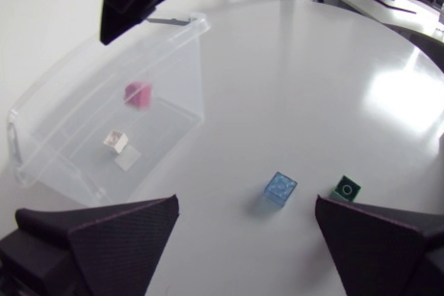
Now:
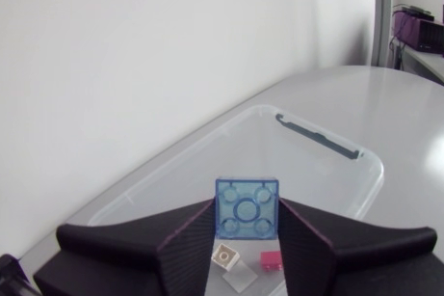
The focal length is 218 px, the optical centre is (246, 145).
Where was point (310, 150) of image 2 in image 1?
[168, 33]
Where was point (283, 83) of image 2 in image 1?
hidden
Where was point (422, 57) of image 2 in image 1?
out of view
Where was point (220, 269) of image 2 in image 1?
[112, 154]
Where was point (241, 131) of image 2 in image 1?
hidden
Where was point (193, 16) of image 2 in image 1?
out of view
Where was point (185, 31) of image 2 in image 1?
out of view
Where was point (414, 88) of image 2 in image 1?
[320, 12]
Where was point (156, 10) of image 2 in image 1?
out of view
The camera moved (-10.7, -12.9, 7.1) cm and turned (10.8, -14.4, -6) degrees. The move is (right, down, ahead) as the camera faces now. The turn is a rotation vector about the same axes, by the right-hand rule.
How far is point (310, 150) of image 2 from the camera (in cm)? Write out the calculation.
Same point in image 1: (168, 33)
Lens distortion: too large to triangulate
Depth by eye ≈ 27.1 cm
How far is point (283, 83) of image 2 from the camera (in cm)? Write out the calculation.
Same point in image 1: hidden, so can't triangulate
Depth by eye ≈ 70.8 cm
